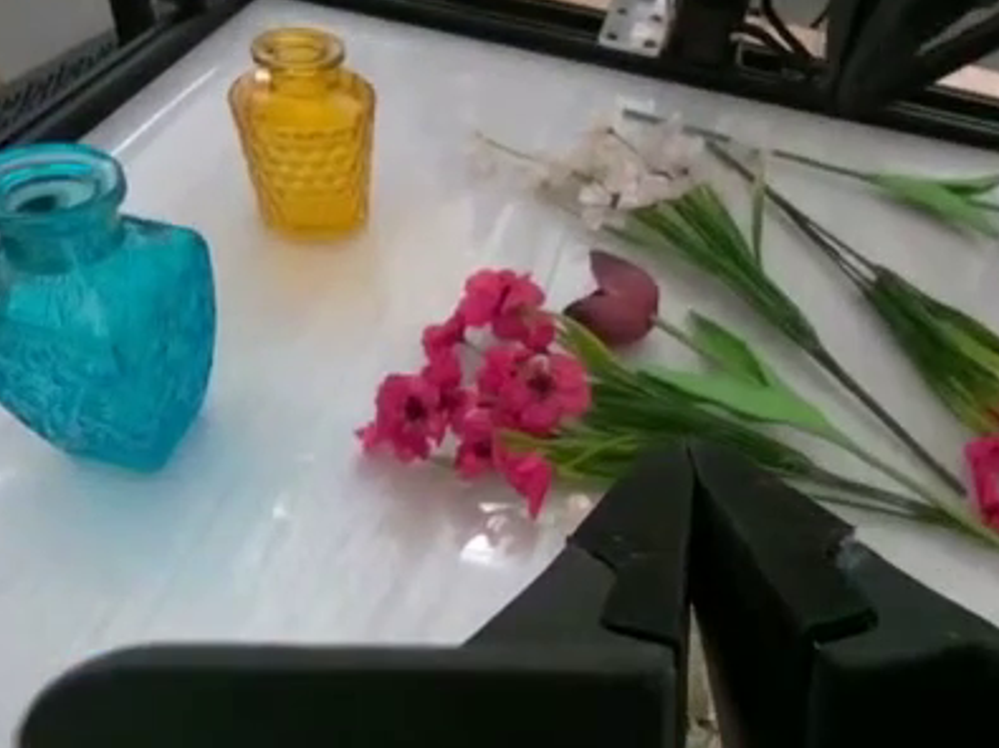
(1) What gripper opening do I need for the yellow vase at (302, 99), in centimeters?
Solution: My estimate is 6.7 cm.
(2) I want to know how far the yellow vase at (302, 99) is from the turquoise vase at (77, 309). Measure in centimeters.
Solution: It's about 18.9 cm.
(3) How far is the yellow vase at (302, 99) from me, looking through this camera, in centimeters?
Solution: Roughly 42.6 cm.
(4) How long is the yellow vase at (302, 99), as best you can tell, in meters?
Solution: around 0.112 m
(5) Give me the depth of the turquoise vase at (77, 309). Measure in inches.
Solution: That's 11.0 in.
